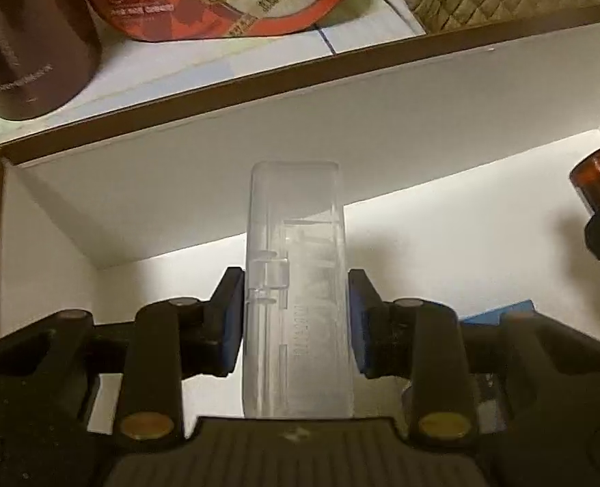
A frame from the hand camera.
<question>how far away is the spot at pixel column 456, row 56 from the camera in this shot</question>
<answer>0.200 metres</answer>
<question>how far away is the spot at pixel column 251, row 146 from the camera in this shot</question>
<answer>0.216 metres</answer>
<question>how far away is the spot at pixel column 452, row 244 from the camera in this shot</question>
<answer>0.276 metres</answer>
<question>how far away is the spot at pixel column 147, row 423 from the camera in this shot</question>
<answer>0.067 metres</answer>
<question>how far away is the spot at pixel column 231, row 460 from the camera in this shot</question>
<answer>0.060 metres</answer>
